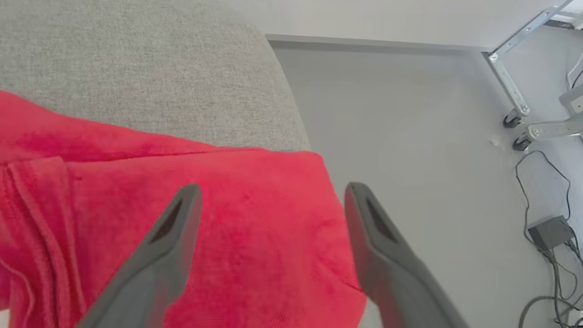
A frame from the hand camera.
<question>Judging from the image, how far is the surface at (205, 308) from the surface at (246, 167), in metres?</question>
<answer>0.086 metres</answer>
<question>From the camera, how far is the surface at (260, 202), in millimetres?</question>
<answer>221 millimetres</answer>
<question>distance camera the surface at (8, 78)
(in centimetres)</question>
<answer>21.7 centimetres</answer>
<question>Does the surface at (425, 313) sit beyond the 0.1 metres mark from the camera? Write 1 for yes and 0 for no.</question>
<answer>0</answer>
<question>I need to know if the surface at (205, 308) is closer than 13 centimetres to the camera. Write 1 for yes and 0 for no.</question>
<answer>0</answer>
